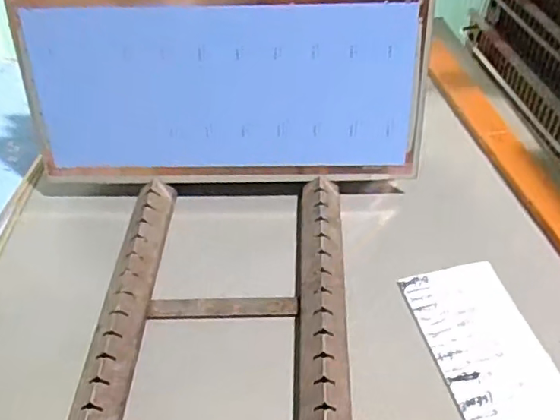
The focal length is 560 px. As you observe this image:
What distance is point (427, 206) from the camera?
0.498 meters

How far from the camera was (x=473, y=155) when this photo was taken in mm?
540

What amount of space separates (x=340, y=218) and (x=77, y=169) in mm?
240

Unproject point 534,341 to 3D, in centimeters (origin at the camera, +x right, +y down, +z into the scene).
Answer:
(18.1, 9.4, 39.0)

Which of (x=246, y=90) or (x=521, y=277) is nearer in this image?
(x=521, y=277)

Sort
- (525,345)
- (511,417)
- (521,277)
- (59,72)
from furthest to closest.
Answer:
(59,72), (521,277), (525,345), (511,417)

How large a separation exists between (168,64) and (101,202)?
0.452 ft

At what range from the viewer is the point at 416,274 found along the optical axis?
1.445 ft

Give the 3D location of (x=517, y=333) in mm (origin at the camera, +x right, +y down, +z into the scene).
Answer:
(171, 89, 396)

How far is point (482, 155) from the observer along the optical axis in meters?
0.539

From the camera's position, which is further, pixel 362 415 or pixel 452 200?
pixel 452 200

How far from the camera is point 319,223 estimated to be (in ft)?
1.510

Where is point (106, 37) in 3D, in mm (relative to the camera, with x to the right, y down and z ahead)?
(-138, -136, 468)

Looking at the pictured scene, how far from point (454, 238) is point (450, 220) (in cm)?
2.0

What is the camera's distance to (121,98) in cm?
48.3

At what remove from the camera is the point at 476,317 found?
1.339ft

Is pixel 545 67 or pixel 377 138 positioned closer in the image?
pixel 377 138

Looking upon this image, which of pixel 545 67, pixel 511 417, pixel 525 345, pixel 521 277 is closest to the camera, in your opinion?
pixel 511 417

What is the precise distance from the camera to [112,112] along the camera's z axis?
1.609ft

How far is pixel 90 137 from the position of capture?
0.497 meters

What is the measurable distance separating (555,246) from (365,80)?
20.3cm

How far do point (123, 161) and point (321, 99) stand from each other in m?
0.182

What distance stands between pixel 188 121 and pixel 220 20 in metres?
0.086
